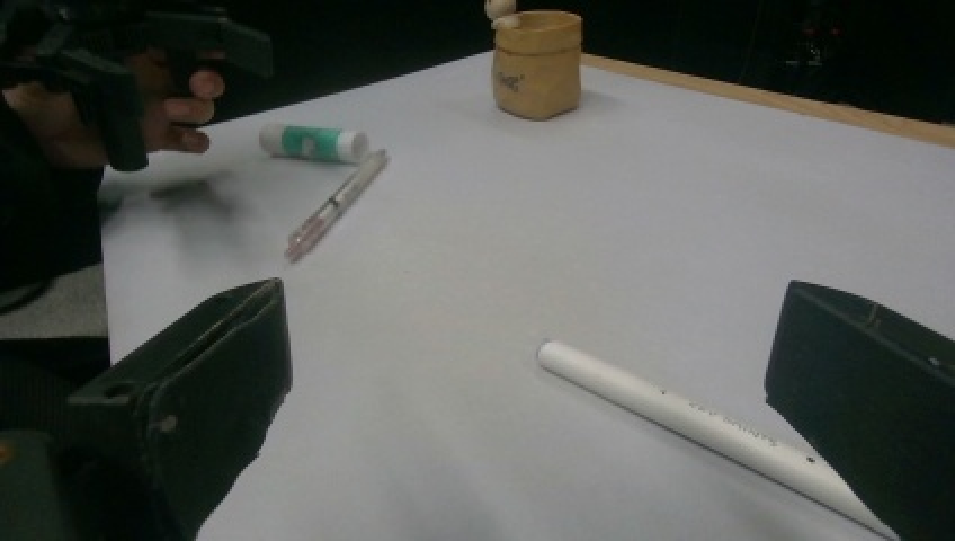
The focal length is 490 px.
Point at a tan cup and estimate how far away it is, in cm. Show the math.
Location: (534, 73)
Edge pixels: (494, 65), (577, 65)
Apparent span = 577 - 494 = 83 px
Real span ≈ 7.4 cm
Depth = focal length × real span / apparent span = 490 × 7.4 / 83 = 43.7 cm
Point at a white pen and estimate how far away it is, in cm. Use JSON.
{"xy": [302, 240], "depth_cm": 30.2}
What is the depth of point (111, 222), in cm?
35.7
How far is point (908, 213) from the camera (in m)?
0.276
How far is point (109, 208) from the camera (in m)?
0.376
